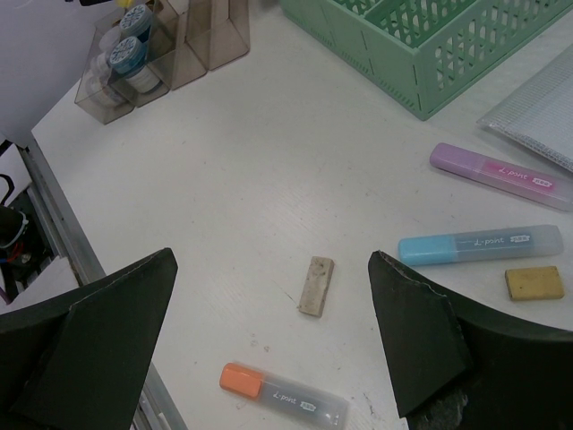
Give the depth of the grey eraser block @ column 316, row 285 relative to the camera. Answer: From where the picture was taken, the grey eraser block @ column 316, row 285 is about 32.5 centimeters away.
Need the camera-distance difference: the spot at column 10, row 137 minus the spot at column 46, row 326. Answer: The extra depth of the spot at column 10, row 137 over the spot at column 46, row 326 is 70.6 centimeters.
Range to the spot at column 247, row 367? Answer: In camera coordinates, the spot at column 247, row 367 has a depth of 33.0 centimeters.
